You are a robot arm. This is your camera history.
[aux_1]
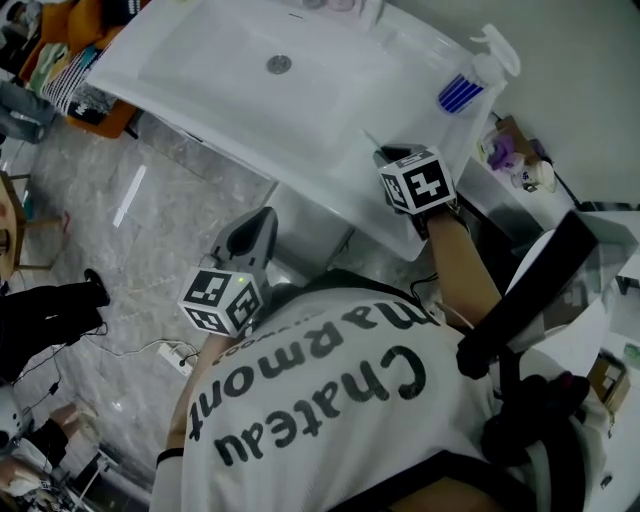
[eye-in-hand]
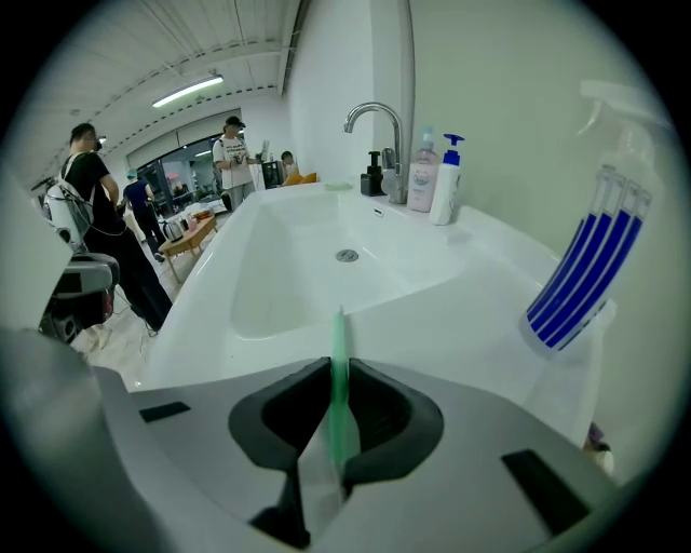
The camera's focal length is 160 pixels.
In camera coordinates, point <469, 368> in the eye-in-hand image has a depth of 98 millimetres.
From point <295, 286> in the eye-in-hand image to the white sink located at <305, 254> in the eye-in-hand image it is 142 millimetres.
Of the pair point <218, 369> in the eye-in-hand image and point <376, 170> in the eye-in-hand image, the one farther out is point <376, 170> in the eye-in-hand image.
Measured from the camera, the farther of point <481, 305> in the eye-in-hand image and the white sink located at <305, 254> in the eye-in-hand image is the white sink located at <305, 254> in the eye-in-hand image.
